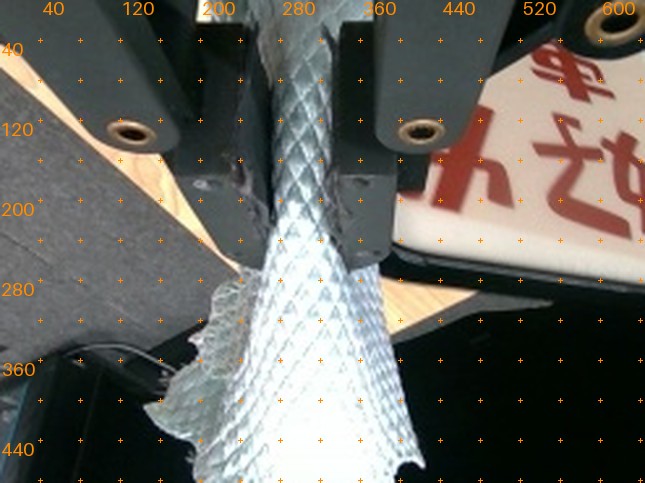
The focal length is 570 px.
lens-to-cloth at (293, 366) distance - 0.094 metres.
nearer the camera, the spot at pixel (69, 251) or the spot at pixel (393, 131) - The spot at pixel (393, 131).
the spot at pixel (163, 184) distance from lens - 0.456 metres.
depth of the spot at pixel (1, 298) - 1.383 metres.
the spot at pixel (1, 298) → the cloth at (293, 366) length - 1.497 metres.
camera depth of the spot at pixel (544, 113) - 0.172 metres.
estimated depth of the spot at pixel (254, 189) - 0.085 metres.
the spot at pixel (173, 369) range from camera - 1.618 metres.
